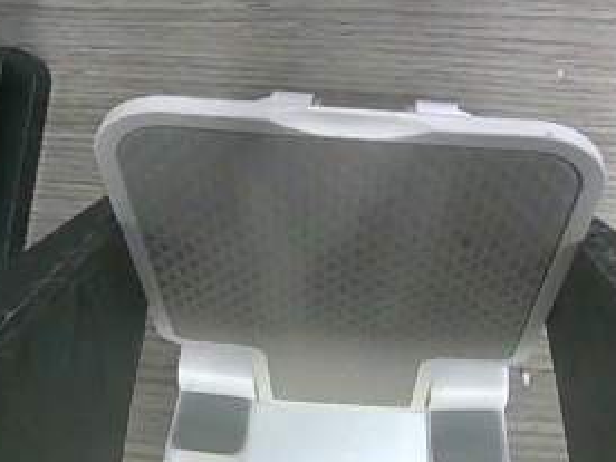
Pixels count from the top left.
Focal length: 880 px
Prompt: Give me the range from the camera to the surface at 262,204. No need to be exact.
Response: 122 mm.

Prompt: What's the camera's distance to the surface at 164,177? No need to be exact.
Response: 119 mm.

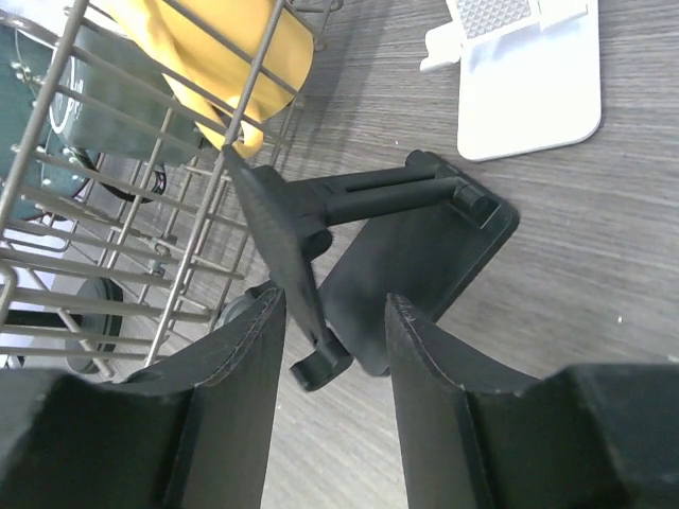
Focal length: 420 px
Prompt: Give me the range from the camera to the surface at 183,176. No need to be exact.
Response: 417 mm.

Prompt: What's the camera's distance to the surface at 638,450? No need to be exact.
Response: 30 mm.

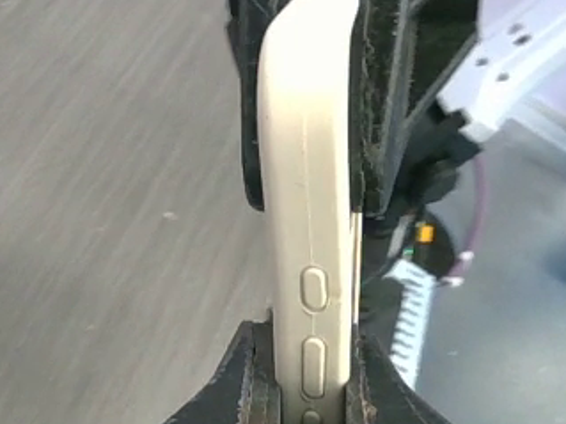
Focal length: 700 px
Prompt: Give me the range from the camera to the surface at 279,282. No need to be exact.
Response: 102 mm.

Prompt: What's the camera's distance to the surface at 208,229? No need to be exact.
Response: 535 mm.

